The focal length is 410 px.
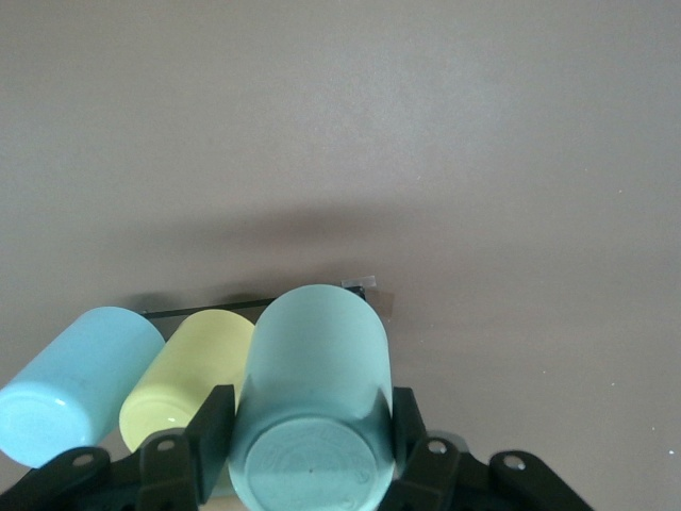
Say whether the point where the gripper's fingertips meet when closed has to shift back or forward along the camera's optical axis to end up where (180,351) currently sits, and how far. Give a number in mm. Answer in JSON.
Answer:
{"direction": "forward", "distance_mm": 82}

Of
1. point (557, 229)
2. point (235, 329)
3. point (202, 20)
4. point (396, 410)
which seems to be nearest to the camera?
point (396, 410)

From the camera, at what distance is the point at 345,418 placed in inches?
5.21

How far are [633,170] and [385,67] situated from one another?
0.740 ft

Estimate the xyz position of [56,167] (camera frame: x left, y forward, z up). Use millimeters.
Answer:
(243, 347, 76)

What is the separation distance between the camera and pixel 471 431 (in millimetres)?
399

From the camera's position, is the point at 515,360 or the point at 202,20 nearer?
the point at 202,20

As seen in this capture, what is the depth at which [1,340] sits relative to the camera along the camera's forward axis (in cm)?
38.1

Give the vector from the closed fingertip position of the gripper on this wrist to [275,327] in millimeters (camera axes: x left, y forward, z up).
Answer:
(20, 23, 28)

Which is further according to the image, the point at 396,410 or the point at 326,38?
the point at 326,38

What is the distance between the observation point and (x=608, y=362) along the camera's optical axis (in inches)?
15.04

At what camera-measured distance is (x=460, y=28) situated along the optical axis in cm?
32.0

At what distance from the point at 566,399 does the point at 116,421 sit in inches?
14.98

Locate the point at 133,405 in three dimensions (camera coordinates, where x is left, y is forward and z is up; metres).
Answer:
(0.113, 0.221, -0.080)

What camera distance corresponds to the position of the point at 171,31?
1.059 feet

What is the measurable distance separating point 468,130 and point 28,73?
361 millimetres

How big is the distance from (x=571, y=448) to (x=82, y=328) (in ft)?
1.445

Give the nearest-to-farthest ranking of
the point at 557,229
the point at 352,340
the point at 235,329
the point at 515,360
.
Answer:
the point at 352,340, the point at 235,329, the point at 557,229, the point at 515,360

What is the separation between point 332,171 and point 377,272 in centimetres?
9.5

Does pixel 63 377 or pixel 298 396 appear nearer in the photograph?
pixel 298 396

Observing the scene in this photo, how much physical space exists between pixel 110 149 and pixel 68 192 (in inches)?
2.11

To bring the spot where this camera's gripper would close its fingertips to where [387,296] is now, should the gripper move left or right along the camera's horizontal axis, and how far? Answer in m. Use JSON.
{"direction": "right", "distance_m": 0.051}

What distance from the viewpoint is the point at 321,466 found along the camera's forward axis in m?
0.134

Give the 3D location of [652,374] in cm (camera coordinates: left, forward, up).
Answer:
(-29.2, 38.4, -11.0)

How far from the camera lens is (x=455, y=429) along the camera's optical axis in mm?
398

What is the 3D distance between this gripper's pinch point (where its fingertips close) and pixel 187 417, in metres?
0.094

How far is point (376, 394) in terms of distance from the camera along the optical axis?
148 mm
